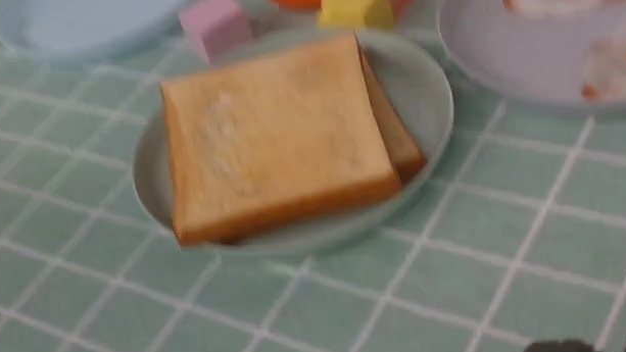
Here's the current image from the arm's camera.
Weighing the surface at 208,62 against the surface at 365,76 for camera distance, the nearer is the surface at 365,76.
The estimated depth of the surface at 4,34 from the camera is 72.8 centimetres.
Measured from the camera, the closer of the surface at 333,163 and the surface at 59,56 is the surface at 333,163.
